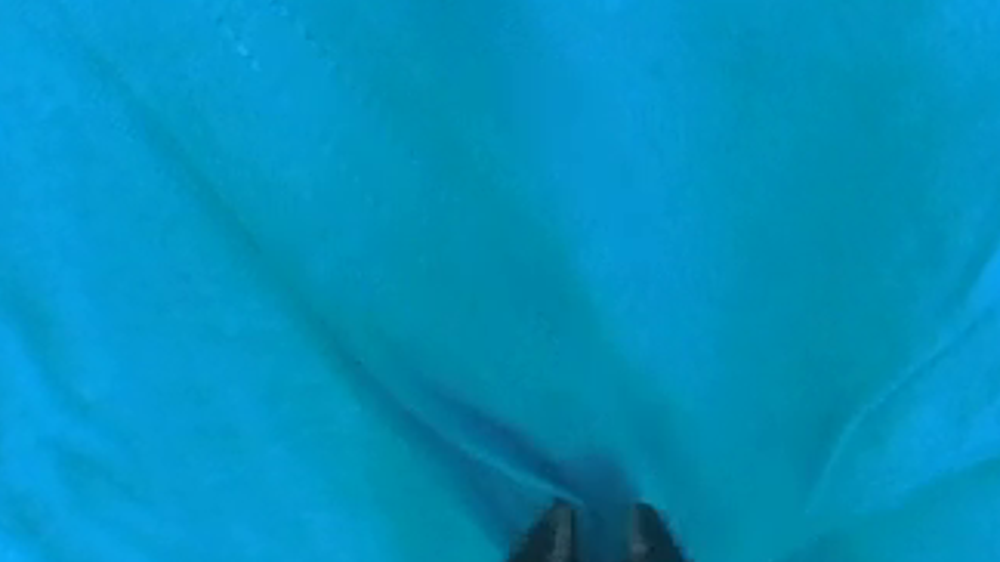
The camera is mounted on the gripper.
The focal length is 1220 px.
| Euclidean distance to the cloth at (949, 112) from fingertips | 66 mm |
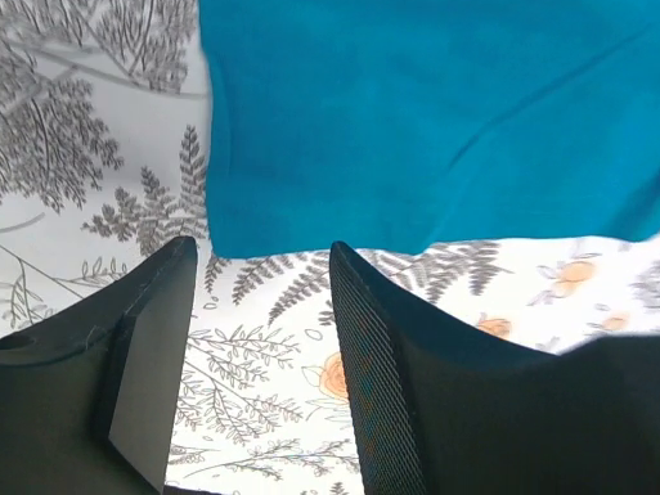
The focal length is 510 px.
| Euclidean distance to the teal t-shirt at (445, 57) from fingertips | 78 mm |
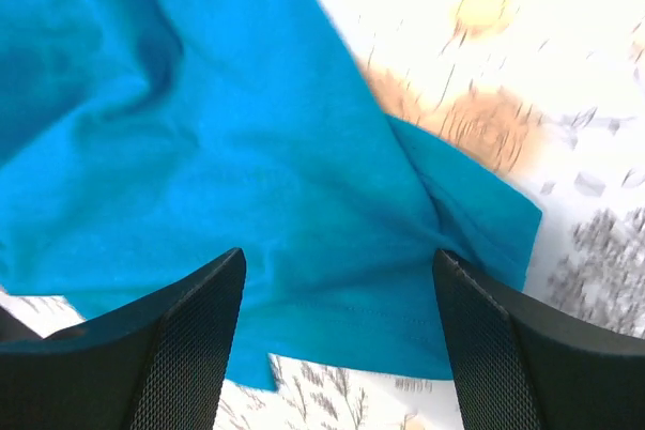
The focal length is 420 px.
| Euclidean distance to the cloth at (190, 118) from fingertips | 93 mm |
